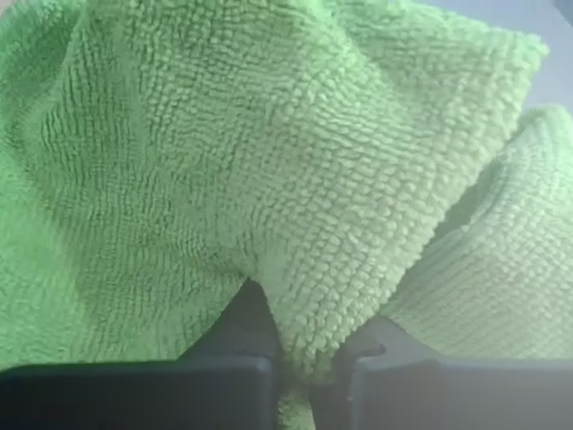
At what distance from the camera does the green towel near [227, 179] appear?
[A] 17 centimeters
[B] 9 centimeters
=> B
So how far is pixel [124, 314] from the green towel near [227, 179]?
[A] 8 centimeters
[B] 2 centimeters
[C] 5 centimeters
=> C
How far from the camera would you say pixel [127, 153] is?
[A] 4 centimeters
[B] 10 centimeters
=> B
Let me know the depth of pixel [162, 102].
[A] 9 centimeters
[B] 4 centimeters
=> A
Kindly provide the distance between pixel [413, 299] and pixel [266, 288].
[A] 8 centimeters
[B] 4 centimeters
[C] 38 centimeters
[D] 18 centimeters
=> B
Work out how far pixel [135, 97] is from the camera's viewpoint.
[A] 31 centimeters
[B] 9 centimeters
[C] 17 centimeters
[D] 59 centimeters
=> B
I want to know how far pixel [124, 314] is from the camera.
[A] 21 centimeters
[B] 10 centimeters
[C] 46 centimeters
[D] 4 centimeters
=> B
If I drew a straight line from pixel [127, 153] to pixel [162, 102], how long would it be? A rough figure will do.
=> 2 centimeters.
